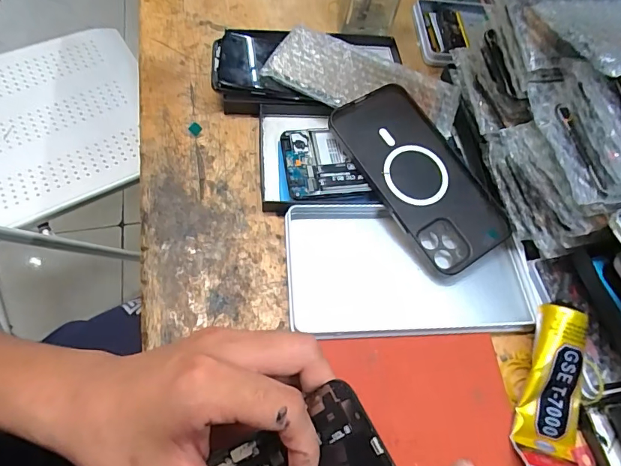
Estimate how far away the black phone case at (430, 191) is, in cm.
35.8
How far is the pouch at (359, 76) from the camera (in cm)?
41.1
